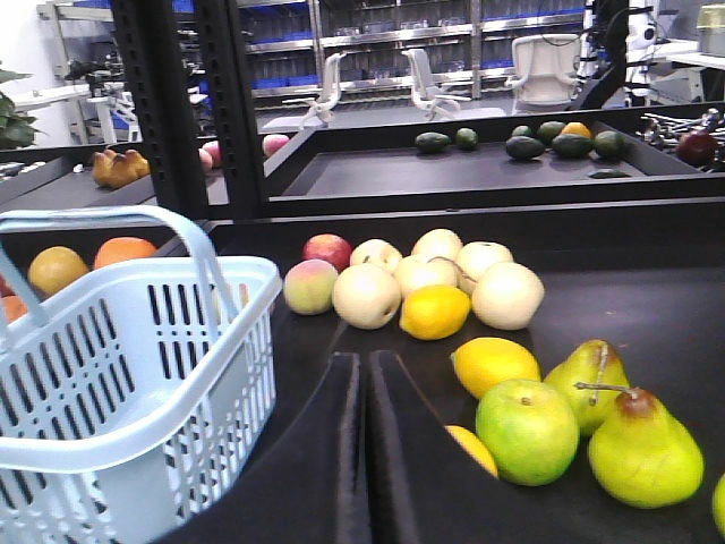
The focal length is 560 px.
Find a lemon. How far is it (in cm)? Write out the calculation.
Position in the image: (487, 362)
Opposite edges: (455, 374), (529, 352)
Size in pixels = √((529 - 455)² + (374 - 352)²) = 77 px
Actual size ≈ 7.5 cm
Depth = focal length · actual size / size in pixels = 560 · 7.5 / 77 = 54.5 cm
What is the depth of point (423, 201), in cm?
99.4
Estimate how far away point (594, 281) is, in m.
0.78
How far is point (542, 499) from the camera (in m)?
0.44
